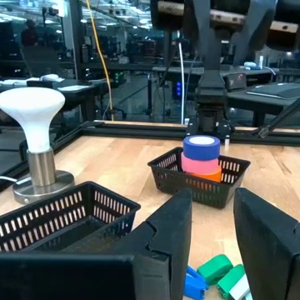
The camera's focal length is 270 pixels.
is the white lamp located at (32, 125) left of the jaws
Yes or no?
Yes.

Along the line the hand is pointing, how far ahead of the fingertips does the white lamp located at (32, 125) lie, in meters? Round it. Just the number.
0.31

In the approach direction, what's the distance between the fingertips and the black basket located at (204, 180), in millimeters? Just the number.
292

